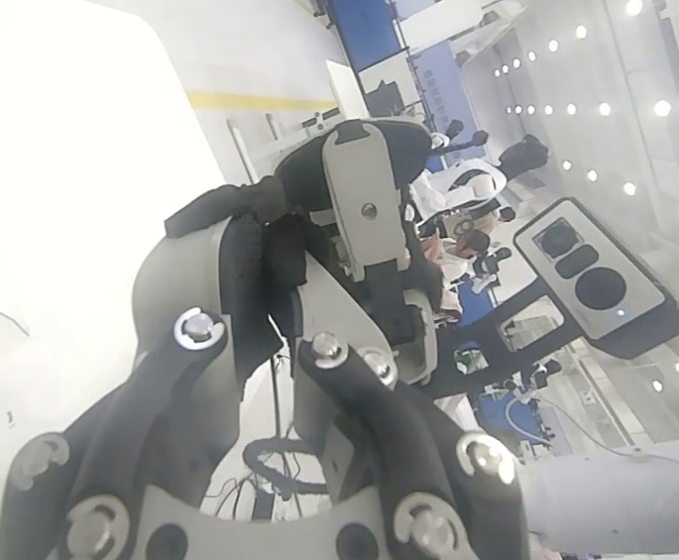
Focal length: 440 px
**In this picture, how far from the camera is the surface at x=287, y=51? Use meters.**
3.925 m

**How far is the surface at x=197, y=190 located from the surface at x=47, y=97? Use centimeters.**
25.9 cm

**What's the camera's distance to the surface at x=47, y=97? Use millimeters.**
413 mm

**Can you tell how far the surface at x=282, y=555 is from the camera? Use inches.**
2.6 in

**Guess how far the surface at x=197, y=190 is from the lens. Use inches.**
25.6 in

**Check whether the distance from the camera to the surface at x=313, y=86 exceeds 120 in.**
yes

